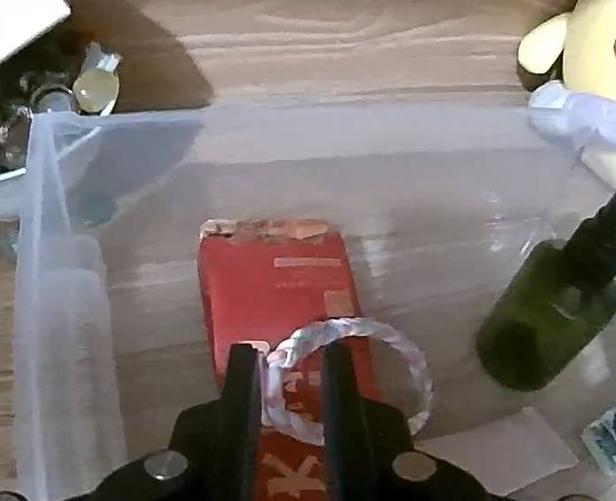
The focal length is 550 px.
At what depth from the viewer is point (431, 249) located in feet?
0.858

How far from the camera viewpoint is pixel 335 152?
0.208m

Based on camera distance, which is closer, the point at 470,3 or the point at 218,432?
the point at 218,432

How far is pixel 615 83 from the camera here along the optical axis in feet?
0.906

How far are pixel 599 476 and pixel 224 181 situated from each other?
195 millimetres

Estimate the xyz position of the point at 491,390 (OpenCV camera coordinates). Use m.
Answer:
(0.076, 0.058, 0.214)

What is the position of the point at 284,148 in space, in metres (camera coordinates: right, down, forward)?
(-0.008, -0.038, 0.198)

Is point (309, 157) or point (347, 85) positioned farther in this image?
point (347, 85)

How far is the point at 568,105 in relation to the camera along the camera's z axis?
0.947 feet

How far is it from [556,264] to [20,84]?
8.73 inches

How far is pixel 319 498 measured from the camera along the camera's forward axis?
0.151 metres

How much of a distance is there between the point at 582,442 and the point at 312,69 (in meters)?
0.252

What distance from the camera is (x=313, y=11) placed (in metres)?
0.289

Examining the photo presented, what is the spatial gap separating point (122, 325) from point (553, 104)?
0.917ft

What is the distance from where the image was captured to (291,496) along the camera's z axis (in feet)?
0.491

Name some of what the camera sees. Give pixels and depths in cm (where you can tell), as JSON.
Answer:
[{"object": "twisted pale bracelet", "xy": [368, 328]}, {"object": "red packet", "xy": [278, 324], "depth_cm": 18.6}]

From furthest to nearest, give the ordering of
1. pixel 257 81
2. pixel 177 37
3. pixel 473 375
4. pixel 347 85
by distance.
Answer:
pixel 347 85
pixel 257 81
pixel 177 37
pixel 473 375

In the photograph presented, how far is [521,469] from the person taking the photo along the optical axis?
0.596ft
